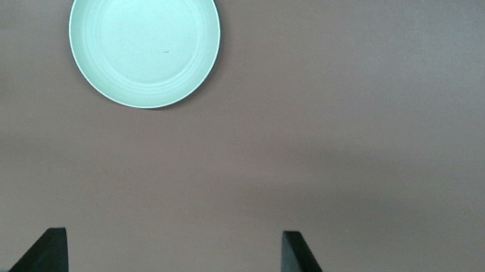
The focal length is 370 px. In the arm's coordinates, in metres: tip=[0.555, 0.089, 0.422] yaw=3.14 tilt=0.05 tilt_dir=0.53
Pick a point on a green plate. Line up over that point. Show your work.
Green plate: at (146, 28)
Spot straight below the gripper: (203, 106)
Gap right in the image ≈ -0.085 m
Gap up in the image ≈ 0.123 m
Image right, in the arm's axes = (cos(yaw), sin(yaw)) = (cos(3.14), sin(3.14)) = (-1.000, 0.002)
Image up, in the arm's axes = (-sin(yaw), cos(yaw)) = (-0.002, -1.000)
Move = gap right × image right + gap up × image up = -0.085 × (-1.000, 0.002) + 0.123 × (-0.002, -1.000) = (0.085, -0.123) m
Goal = tip + move = (0.555, 0.089) + (0.085, -0.123) = (0.640, -0.034) m
Distance to move = √(0.085² + (-0.123)²) = 0.150 m
Lined up before the move (within 0.02 m)? 0.150 ≥ 0.02, so no
